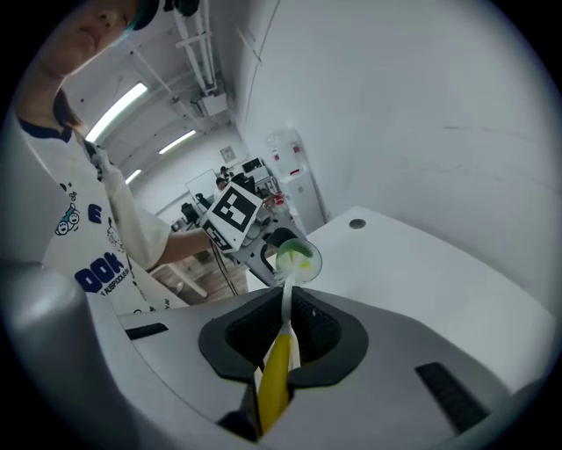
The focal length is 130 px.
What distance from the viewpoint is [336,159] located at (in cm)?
85.0

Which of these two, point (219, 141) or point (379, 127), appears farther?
point (219, 141)

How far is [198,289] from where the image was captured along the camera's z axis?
1551 millimetres

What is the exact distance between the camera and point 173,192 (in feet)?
12.977

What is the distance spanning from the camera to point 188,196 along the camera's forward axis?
13.594ft

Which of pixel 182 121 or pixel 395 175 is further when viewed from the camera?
pixel 182 121

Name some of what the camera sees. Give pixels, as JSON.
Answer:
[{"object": "bottle brush", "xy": [273, 381]}]

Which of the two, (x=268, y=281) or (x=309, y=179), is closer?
(x=268, y=281)

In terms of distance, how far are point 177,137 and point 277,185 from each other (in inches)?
141.12

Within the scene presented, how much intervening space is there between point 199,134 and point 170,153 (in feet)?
4.168

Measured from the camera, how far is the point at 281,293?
0.320 ft

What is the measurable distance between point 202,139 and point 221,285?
15.637ft

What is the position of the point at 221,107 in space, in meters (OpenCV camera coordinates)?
(-1.547, -2.735, 2.419)

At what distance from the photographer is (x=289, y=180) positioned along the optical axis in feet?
4.071

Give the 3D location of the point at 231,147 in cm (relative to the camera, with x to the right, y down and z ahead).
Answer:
(-191.3, -260.1, 409.4)

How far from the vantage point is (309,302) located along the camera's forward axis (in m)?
0.080

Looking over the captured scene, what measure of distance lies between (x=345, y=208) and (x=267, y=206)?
1.521m

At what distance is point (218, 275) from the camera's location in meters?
1.988
